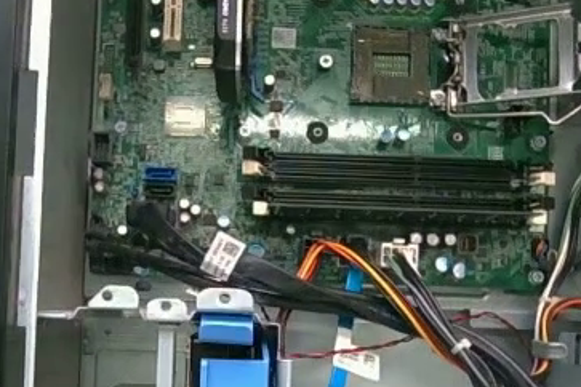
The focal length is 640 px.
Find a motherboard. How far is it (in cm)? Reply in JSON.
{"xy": [325, 66], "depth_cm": 33.7}
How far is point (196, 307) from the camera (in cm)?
19.7
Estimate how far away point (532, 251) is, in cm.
33.2
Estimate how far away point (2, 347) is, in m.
0.181
